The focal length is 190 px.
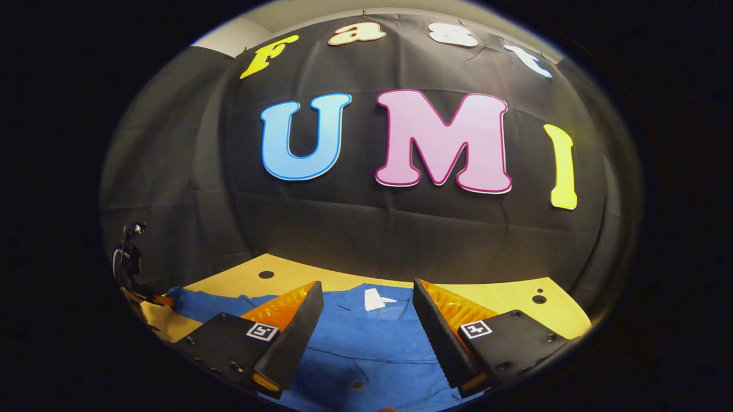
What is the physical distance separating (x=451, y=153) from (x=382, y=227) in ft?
0.96

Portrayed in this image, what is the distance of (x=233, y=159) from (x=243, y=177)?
0.329ft

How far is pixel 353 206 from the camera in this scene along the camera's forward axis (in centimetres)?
51.8

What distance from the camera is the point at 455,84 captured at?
0.36 meters

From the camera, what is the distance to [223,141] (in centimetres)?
52.1

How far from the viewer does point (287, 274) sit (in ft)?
1.78

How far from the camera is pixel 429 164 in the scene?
1.410ft

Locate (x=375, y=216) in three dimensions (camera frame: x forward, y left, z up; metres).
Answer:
(0.507, -0.020, -0.017)

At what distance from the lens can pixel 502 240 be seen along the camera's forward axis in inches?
16.31

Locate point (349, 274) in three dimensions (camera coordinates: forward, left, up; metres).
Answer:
(0.585, 0.062, -0.243)

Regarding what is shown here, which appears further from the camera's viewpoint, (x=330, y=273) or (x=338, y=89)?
(x=330, y=273)

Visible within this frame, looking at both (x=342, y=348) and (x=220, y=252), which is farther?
(x=220, y=252)

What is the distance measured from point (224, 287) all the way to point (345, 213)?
1.567 ft

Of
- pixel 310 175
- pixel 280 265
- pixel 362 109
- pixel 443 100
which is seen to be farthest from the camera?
pixel 280 265

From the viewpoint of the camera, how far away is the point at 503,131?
1.127 feet

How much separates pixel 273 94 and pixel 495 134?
2.461ft

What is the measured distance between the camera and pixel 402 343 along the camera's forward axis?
250 mm

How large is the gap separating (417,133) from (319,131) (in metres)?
0.28

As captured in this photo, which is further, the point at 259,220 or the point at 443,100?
the point at 259,220

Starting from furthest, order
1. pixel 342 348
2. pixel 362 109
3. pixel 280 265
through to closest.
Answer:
pixel 280 265 → pixel 362 109 → pixel 342 348

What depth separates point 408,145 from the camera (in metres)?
0.43

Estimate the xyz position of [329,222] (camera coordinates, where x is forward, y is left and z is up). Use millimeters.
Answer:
(553, 117, -40)

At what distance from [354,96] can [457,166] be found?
36.6 centimetres
